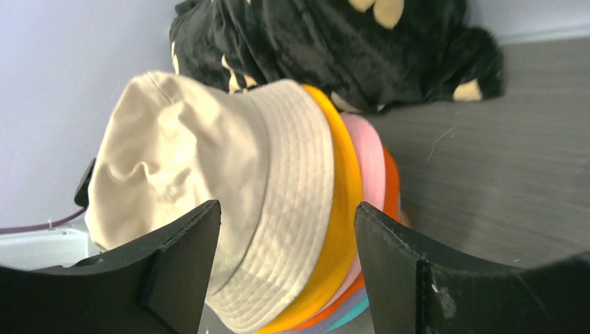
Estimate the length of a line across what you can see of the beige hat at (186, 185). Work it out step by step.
Physical size ≈ 16.6 cm
Edge pixels: (96, 161), (327, 223)
Size in the image = √((327 − 96)² + (223 − 161)²) = 239 px
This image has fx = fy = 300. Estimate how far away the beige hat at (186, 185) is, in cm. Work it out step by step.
Depth = focal length × physical size ÷ size in the image = 300 × 16.6 ÷ 239 = 20.8 cm
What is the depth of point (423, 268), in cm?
7.3
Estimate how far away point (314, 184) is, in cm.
21.5
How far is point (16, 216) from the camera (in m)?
0.665
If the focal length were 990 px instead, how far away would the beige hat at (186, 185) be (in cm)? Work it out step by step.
Depth = focal length × physical size ÷ size in the image = 990 × 16.6 ÷ 239 = 68.8 cm
